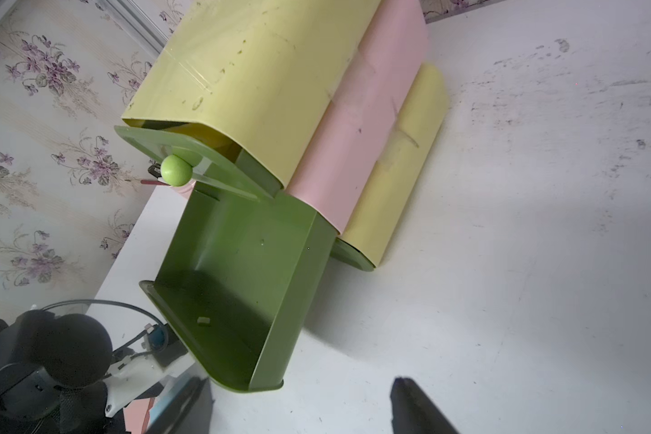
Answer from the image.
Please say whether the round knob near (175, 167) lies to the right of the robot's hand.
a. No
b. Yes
a.
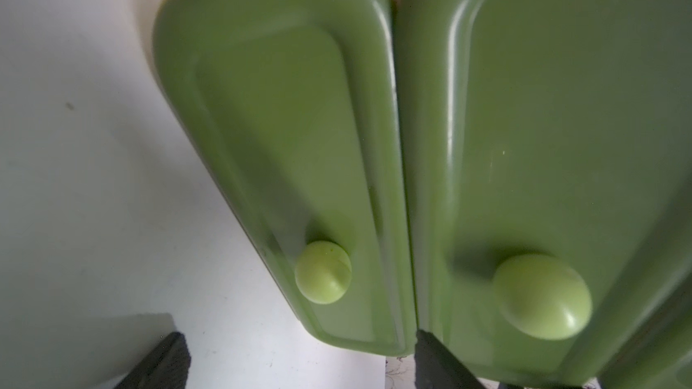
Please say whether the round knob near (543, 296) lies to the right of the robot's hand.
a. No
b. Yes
b.
